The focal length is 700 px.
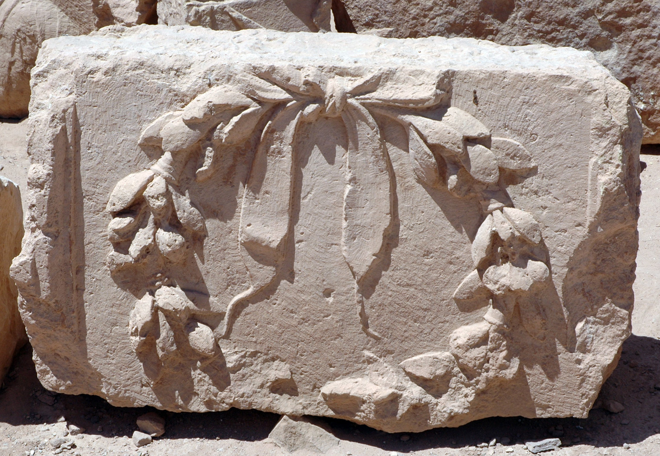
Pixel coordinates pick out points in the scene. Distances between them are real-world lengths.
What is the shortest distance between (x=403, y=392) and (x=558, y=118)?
83 centimetres

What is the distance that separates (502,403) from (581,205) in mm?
605

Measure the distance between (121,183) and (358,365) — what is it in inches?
31.7

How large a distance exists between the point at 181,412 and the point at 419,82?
3.94ft

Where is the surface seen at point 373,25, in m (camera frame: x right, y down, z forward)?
(0.20, -0.93, 3.20)

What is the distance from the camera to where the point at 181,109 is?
1760 mm

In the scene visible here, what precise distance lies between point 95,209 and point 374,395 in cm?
91

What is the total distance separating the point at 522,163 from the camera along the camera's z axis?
173cm

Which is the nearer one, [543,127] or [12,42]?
[543,127]

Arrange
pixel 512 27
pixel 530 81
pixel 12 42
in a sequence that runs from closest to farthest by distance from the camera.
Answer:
pixel 530 81 < pixel 512 27 < pixel 12 42

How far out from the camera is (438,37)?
195 centimetres

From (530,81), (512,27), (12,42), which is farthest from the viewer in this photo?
(12,42)

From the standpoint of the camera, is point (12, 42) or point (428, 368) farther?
point (12, 42)

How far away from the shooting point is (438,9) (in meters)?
3.09

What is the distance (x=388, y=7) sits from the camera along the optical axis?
10.3 feet

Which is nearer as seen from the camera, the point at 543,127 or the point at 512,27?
the point at 543,127

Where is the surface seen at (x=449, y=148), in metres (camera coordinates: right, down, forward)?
(0.29, -0.19, 1.70)

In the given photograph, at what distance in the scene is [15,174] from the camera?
10.9ft

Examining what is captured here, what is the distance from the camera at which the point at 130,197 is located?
5.88 ft

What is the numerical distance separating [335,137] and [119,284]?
712mm

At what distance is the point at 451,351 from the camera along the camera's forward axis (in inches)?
74.4

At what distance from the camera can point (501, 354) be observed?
1864 millimetres

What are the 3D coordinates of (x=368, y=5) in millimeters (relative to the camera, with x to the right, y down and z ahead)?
(172, -1008, 3156)
